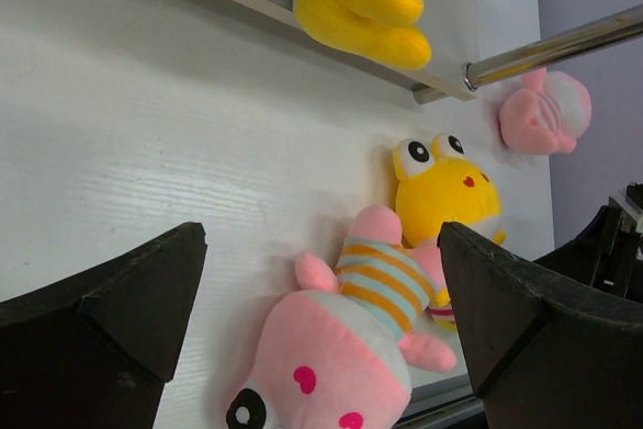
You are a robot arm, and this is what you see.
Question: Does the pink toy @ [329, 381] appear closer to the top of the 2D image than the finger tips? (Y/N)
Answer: N

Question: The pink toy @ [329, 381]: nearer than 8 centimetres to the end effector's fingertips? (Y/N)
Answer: N

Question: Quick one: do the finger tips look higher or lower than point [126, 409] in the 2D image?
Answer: higher

